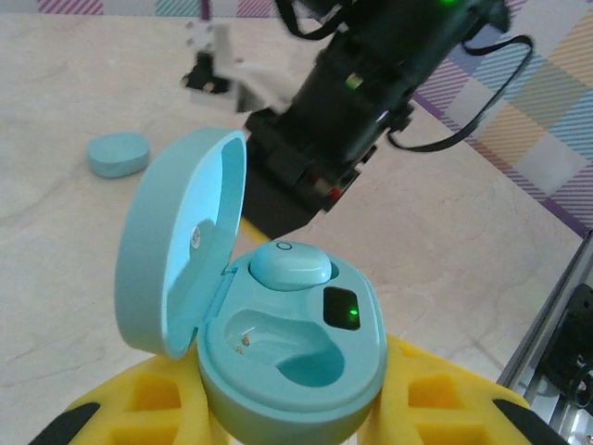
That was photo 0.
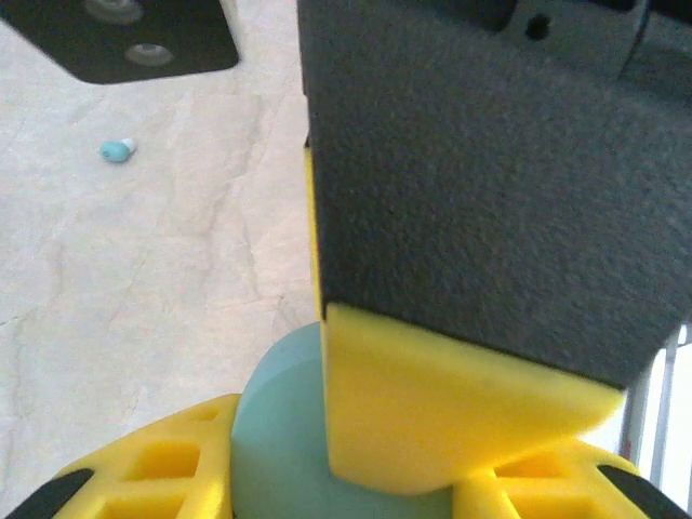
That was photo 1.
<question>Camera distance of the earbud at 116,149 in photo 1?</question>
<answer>about 349 millimetres</answer>
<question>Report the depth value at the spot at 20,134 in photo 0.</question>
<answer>about 356 millimetres</answer>
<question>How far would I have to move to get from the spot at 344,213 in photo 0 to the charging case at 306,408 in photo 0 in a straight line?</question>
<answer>about 389 millimetres</answer>
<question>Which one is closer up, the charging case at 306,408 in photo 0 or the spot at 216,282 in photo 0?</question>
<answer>the charging case at 306,408 in photo 0</answer>
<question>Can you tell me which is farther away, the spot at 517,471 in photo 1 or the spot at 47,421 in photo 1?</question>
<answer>the spot at 47,421 in photo 1</answer>
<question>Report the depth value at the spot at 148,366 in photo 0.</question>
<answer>about 70 millimetres</answer>
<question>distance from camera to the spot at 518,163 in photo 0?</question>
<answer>about 704 millimetres</answer>
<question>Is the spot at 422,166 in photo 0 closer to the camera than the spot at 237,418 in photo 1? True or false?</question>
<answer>false</answer>
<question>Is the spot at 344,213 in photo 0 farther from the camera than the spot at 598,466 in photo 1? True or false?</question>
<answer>true</answer>
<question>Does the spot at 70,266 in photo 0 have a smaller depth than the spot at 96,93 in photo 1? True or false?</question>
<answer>true</answer>
